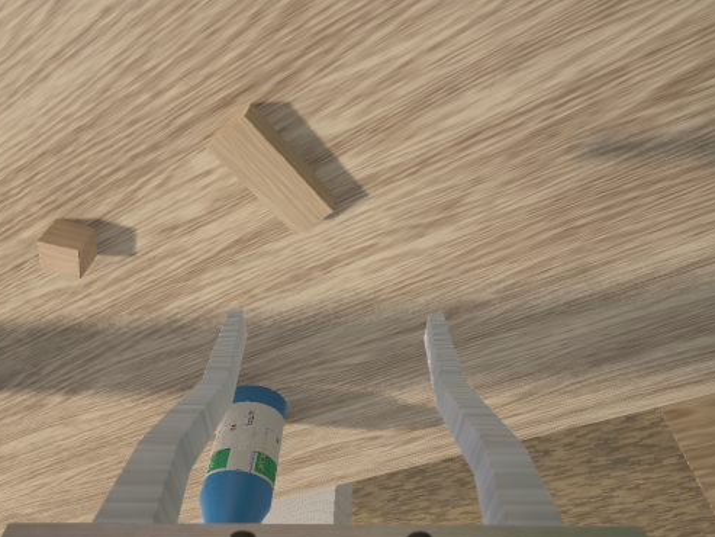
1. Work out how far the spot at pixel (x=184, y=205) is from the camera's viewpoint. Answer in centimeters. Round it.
Estimated at 27 centimeters.
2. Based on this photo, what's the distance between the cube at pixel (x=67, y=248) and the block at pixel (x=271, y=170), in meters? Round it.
About 0.13 meters.
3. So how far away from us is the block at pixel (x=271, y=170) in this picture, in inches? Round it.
Maybe 9 inches.
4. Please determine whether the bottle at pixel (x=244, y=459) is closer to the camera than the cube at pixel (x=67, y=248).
No.
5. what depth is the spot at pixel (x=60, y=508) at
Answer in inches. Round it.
21 inches or so.
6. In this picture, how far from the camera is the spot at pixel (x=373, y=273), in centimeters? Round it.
Maybe 30 centimeters.
